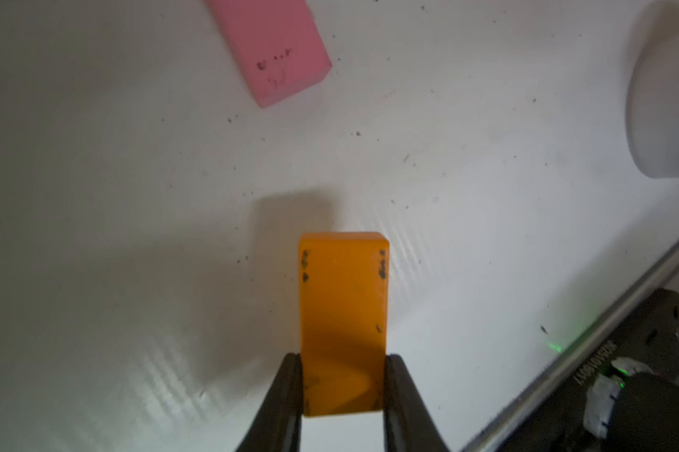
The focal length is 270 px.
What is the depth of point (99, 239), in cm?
8.7
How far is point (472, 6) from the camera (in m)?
0.13
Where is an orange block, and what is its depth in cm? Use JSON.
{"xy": [343, 311], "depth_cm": 8.2}
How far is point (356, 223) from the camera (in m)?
0.12
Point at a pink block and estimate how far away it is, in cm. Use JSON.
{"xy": [268, 35], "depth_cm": 8.9}
